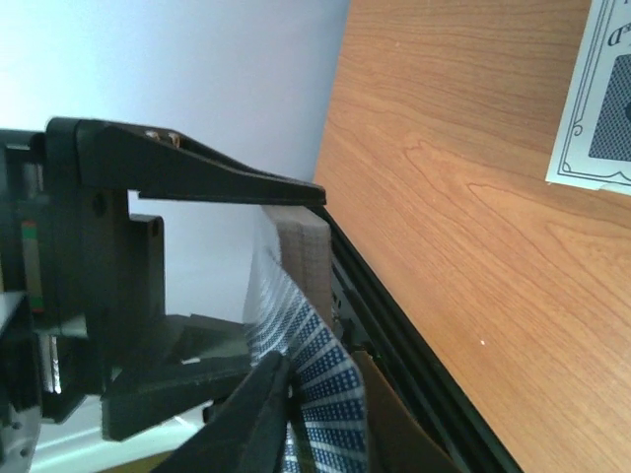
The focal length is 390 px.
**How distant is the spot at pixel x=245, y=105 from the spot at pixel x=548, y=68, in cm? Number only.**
37.8

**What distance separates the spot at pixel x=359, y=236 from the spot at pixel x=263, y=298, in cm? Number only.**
28.5

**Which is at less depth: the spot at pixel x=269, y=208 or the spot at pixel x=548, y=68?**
spot at pixel x=269, y=208

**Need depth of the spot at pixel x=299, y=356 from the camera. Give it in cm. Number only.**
8.6

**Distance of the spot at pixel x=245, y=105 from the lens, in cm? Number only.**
50.3

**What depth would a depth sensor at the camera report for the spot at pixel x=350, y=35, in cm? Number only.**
42.9

